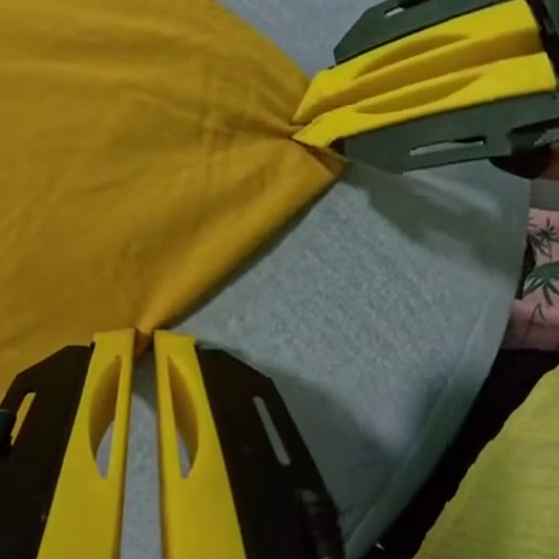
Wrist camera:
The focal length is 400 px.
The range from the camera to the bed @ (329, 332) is 9.3 inches.
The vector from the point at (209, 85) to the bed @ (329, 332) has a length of 6.2 inches.
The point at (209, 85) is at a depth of 8.6 inches.
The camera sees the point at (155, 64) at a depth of 8.2 inches.
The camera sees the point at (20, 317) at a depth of 6.3 inches.
